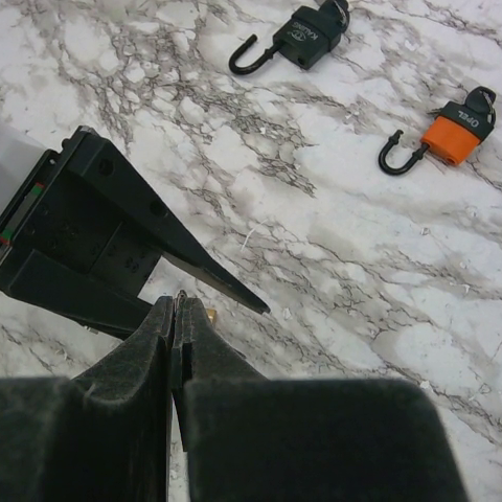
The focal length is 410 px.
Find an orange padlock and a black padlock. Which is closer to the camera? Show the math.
Orange padlock: at (461, 126), depth: about 36.6 cm
Black padlock: at (313, 31), depth: about 42.5 cm
Depths: 36.6 < 42.5
Closer to the camera: orange padlock
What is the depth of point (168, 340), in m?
0.103
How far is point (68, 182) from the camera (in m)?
0.178
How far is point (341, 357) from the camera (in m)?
0.348
